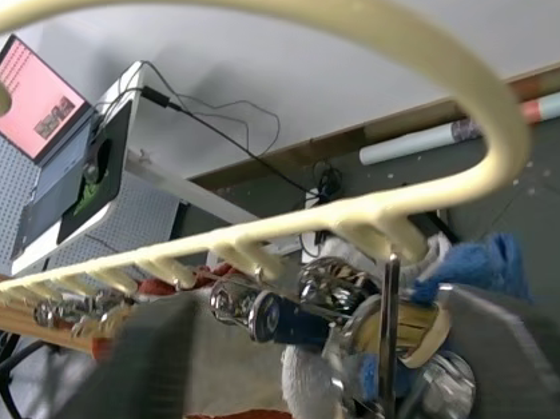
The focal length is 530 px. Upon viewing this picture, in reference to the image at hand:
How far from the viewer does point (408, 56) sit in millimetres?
91

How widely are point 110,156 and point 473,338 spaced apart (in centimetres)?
102.4

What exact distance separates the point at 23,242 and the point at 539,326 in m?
1.39

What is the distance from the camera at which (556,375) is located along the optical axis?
0.225 ft

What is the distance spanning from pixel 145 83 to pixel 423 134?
0.70 meters

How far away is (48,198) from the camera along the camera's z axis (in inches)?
48.42

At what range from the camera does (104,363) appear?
0.08m

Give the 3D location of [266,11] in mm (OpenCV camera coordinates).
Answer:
(-2, -32, 88)

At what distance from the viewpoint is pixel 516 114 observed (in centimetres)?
9.1

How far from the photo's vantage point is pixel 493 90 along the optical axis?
9.0cm

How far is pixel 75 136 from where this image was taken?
1.24 metres

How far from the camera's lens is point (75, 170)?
3.801 feet

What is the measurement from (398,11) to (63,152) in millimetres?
1301

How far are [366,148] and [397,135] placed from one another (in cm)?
8.8

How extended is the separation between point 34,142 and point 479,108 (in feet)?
4.59

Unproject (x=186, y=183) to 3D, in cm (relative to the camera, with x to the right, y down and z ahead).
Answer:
(-21.2, -5.8, 118.8)

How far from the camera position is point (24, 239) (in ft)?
4.22

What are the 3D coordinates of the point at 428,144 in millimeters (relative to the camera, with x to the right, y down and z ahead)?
(347, -151, 1237)
